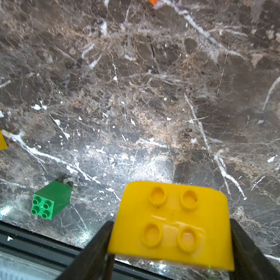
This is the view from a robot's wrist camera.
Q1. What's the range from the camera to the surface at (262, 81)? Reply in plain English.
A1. It's roughly 17.5 centimetres from the lens.

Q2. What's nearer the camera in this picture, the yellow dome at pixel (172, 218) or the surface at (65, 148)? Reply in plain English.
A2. Going with the yellow dome at pixel (172, 218).

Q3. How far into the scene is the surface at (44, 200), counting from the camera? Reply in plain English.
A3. Roughly 25.6 centimetres from the viewpoint.

